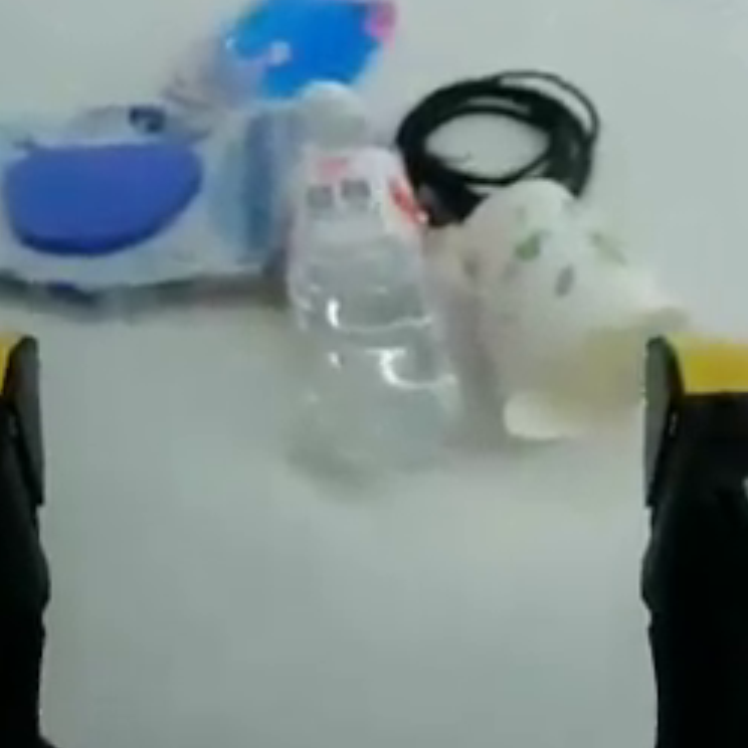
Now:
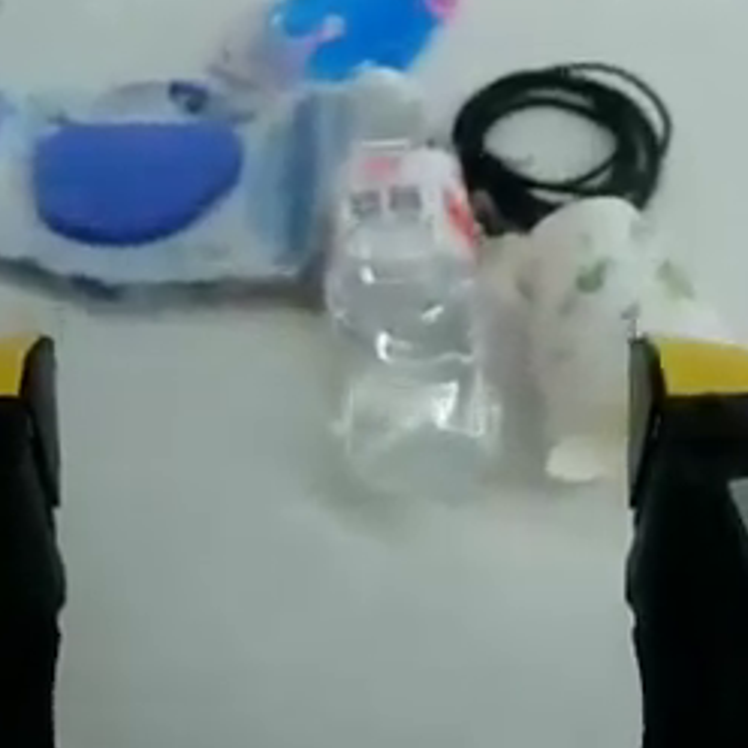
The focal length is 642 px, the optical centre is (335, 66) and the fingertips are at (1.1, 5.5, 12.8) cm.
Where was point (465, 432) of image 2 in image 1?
[426, 401]
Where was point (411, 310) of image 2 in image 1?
[366, 286]
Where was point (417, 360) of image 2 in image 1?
[375, 331]
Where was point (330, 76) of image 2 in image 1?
[280, 94]
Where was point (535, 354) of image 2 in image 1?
[482, 323]
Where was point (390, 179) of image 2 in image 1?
[341, 174]
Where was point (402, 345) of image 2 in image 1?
[359, 318]
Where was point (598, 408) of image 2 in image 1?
[543, 363]
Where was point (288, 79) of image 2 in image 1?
[240, 99]
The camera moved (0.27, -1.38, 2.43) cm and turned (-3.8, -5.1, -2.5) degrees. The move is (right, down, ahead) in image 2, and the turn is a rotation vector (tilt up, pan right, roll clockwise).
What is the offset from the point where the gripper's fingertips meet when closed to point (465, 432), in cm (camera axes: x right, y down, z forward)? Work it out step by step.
In image 1: (426, 401)
Lens distortion: too large to triangulate
Estimated depth ≈ 15.5 cm
Right of the camera ≈ 3.6 cm
Down from the camera ≈ 10.2 cm
From the fingertips = (right, down, depth) − fingertips = (3.6, 10.2, 15.5) − (1.1, 5.5, 12.8) = (2.5, 4.7, 2.7) cm
Is that point where the fingertips would close? no
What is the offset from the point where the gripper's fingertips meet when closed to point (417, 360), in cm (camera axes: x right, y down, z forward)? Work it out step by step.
In image 1: (375, 331)
Lens distortion: too large to triangulate
Estimated depth ≈ 17.5 cm
Right of the camera ≈ 2.4 cm
Down from the camera ≈ 8.7 cm
From the fingertips = (right, down, depth) − fingertips = (2.4, 8.7, 17.5) − (1.1, 5.5, 12.8) = (1.3, 3.2, 4.7) cm
Is that point where the fingertips would close? no
